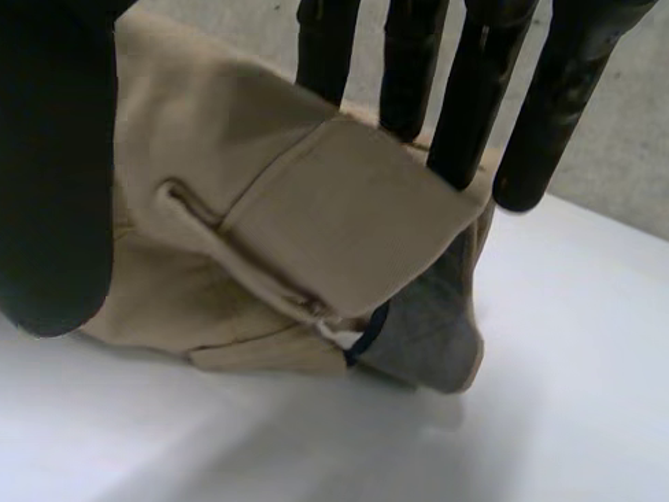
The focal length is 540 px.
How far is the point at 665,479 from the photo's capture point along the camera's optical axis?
223 mm

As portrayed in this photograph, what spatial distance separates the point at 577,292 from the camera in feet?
1.241

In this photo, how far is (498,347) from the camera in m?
0.282

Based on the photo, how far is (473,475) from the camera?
0.643 ft

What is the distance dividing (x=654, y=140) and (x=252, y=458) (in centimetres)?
57.3

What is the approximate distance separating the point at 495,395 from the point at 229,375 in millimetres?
120

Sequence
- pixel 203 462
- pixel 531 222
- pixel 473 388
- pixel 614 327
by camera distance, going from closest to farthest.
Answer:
pixel 203 462, pixel 473 388, pixel 614 327, pixel 531 222

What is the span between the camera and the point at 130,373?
7.65 inches

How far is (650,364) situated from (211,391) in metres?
0.255

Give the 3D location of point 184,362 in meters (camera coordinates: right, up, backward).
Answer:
(-0.058, -0.043, -0.207)

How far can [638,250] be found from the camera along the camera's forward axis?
0.527 meters

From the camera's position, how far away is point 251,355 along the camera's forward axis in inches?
8.04

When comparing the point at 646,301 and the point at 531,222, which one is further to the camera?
the point at 531,222

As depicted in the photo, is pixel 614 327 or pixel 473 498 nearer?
pixel 473 498

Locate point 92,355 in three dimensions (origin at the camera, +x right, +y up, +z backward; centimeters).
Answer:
(-9.0, -3.9, -19.8)

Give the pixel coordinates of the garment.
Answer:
[243, 218]

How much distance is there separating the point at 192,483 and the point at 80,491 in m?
0.032

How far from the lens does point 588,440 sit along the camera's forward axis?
0.761ft
